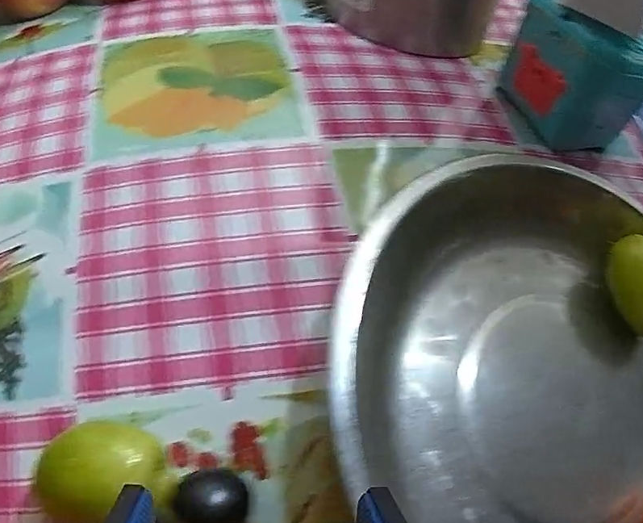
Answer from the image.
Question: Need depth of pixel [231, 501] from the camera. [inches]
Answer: ~5.6 inches.

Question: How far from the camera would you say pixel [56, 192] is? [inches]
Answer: ~8.7 inches.

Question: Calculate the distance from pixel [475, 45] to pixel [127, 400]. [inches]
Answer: ~12.6 inches.

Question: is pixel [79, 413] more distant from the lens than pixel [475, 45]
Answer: No.

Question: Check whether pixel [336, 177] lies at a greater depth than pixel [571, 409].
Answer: Yes.

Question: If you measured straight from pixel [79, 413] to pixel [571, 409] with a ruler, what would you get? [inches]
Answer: ~8.3 inches.

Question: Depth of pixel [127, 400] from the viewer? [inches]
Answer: ~6.8 inches.

